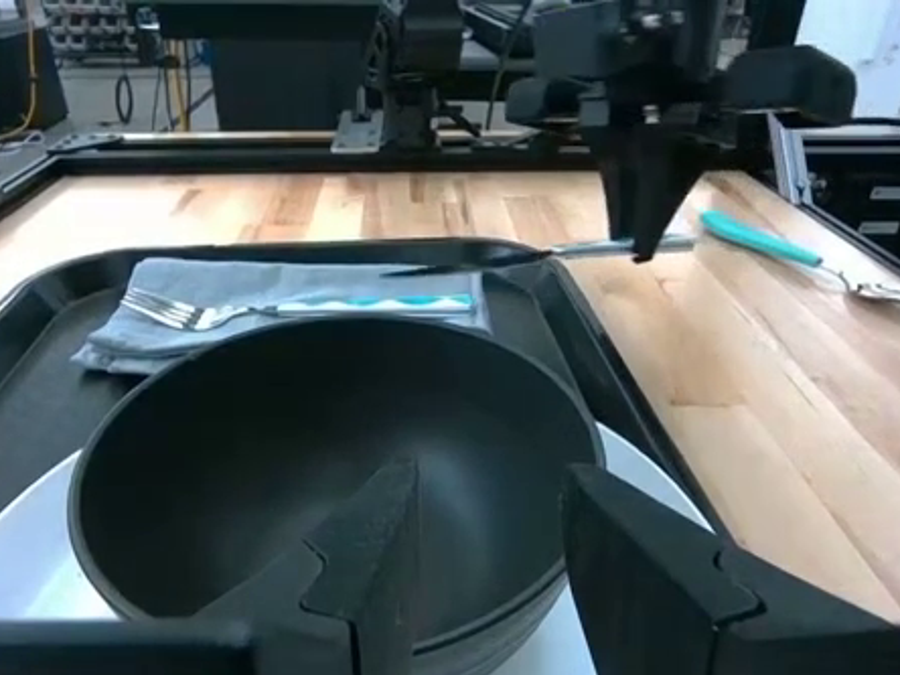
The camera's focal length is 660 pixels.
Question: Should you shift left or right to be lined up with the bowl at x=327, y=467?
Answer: left

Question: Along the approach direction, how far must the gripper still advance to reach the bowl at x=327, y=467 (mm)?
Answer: 138mm

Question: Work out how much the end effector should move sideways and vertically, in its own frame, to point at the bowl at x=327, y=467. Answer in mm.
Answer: left 53mm / down 71mm

